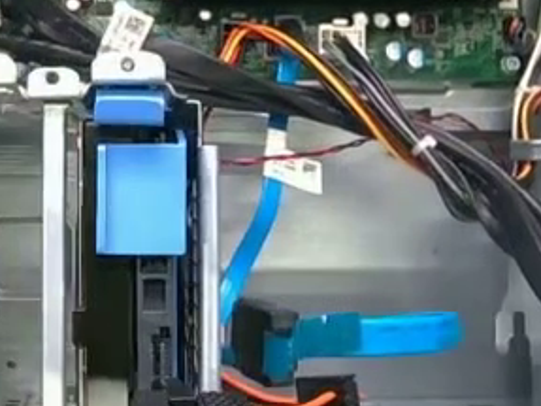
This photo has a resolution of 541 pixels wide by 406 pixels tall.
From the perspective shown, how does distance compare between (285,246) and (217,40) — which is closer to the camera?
(217,40)

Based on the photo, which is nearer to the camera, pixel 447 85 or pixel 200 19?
pixel 200 19

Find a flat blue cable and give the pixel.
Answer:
[359,335]

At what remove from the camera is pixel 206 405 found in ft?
0.512

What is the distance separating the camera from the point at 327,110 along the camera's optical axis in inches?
10.80

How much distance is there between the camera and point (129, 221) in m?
0.175

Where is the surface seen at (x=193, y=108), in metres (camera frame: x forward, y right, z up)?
(0.185, -0.019, 0.023)

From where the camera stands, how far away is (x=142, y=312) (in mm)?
181

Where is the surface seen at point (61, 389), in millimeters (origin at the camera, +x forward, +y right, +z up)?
(178, -50, -45)

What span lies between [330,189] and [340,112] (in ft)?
0.245

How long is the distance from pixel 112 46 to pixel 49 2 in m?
0.028

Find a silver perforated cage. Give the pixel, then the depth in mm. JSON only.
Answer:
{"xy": [0, 244], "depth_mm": 318}

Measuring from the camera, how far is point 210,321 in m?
0.190

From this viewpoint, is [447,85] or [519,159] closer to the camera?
[519,159]

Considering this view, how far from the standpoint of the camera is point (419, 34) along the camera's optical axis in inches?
12.74

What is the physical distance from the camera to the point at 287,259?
13.56 inches

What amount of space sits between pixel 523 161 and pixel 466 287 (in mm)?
69

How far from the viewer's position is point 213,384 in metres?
0.190

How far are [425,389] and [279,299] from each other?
76 millimetres
